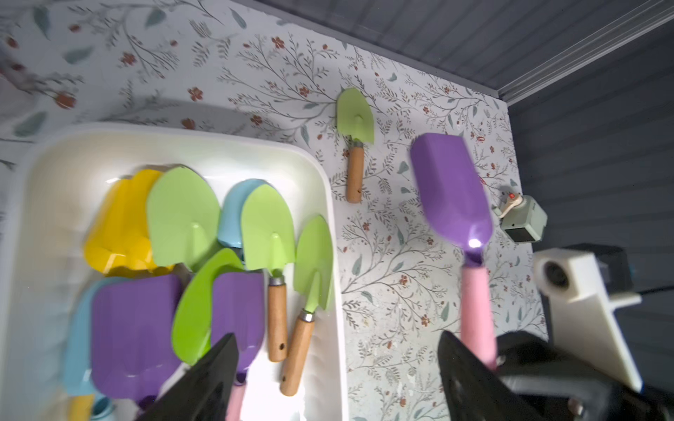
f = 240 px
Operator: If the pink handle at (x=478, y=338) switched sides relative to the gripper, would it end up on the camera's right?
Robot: No.
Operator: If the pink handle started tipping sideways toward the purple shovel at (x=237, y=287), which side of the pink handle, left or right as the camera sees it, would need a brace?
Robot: Left.
